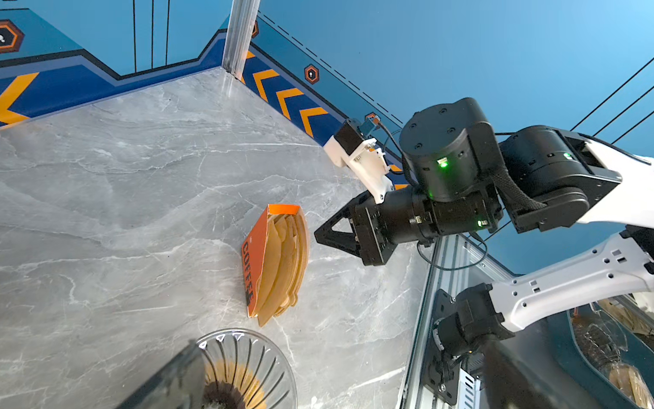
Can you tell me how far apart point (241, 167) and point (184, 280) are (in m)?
0.241

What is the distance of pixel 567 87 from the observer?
52.6 cm

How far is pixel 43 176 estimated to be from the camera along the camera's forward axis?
43.3cm

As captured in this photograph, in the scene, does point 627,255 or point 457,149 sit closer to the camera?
point 457,149

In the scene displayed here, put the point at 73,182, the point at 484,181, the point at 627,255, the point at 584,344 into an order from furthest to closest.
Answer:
1. the point at 584,344
2. the point at 73,182
3. the point at 627,255
4. the point at 484,181

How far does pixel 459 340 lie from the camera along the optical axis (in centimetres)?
49.8

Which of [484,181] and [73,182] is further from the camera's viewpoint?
[73,182]

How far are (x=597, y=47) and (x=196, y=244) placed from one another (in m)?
0.764

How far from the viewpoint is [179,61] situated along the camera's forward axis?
0.686 metres

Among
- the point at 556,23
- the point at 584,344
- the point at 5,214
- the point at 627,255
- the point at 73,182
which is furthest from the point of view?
the point at 584,344

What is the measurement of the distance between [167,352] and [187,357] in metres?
0.347

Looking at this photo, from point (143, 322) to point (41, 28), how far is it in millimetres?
424

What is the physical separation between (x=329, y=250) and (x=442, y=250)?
32.3 centimetres

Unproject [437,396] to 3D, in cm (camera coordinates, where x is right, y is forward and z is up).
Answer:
(18.7, 48.8, -30.2)

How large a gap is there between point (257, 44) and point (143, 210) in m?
0.523

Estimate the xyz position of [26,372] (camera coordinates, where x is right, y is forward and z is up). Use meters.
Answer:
(-0.304, 0.319, -0.159)

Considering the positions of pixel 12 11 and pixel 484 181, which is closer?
pixel 484 181

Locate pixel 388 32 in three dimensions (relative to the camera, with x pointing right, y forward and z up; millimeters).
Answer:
(137, 620, 358)

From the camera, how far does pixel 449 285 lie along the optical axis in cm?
65.4

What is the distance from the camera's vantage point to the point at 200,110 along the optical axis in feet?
2.117

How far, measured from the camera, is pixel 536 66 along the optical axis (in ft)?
1.746

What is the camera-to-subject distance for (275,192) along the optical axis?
0.599 metres

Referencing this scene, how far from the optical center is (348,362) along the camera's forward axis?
0.458 m
